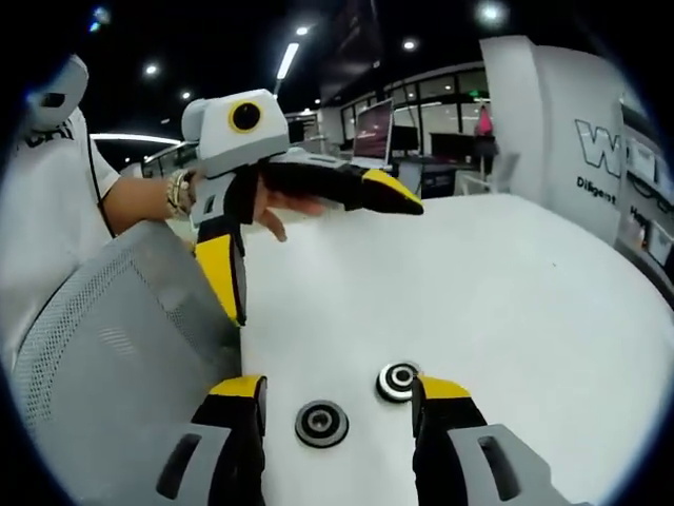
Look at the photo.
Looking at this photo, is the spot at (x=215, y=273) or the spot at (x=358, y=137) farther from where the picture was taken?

the spot at (x=358, y=137)

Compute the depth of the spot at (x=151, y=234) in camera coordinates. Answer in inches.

7.8 inches

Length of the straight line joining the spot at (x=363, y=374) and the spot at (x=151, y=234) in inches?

11.6 inches

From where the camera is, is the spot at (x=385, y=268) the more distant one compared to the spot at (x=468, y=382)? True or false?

true

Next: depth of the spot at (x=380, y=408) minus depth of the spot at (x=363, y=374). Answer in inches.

-1.3 inches

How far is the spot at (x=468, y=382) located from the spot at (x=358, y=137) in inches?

36.8 inches

